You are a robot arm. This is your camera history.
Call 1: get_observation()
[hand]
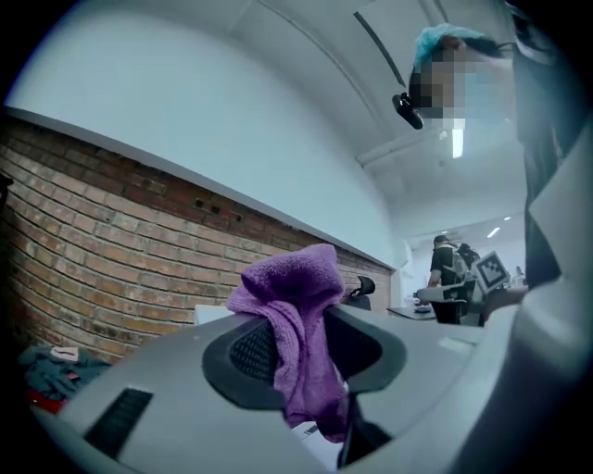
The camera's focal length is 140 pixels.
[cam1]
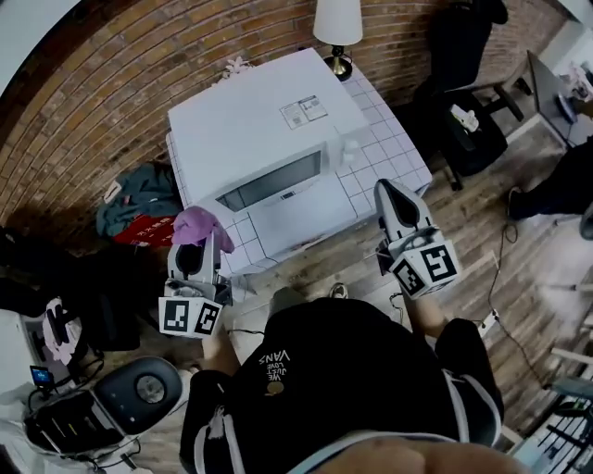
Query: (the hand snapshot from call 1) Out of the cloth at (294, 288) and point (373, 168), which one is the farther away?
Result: point (373, 168)
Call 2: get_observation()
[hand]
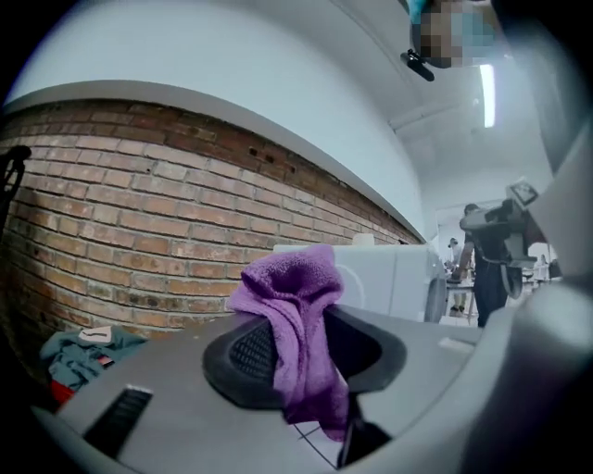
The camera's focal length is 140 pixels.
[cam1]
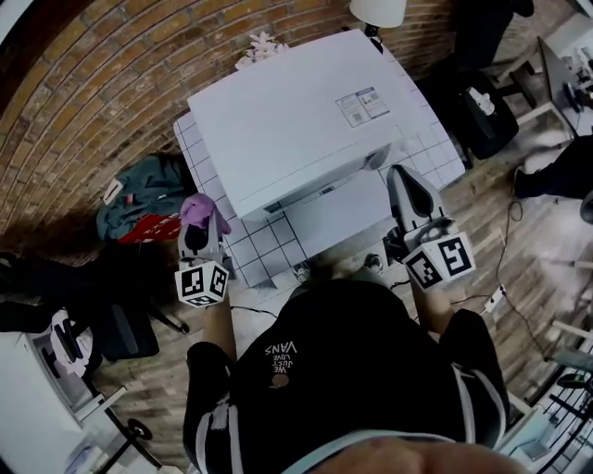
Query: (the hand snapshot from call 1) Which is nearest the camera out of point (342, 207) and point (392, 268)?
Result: point (342, 207)
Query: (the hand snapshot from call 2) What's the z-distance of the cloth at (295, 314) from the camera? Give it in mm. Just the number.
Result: 87
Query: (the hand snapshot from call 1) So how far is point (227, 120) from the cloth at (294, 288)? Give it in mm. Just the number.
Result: 803
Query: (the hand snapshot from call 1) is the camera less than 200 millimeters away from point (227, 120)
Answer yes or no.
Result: no
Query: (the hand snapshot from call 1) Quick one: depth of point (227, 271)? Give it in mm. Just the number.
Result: 576
